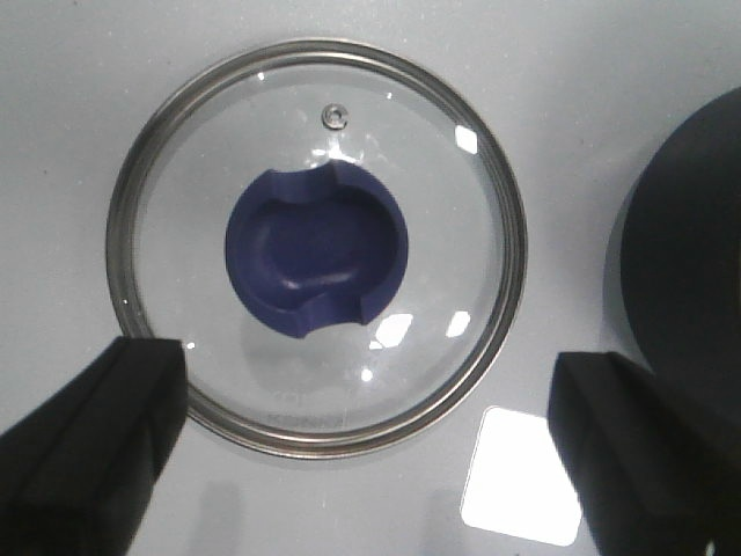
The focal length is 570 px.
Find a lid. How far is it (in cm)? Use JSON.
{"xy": [317, 220], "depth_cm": 19.6}
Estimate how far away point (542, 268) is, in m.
0.25
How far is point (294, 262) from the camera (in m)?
0.20
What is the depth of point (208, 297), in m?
0.24
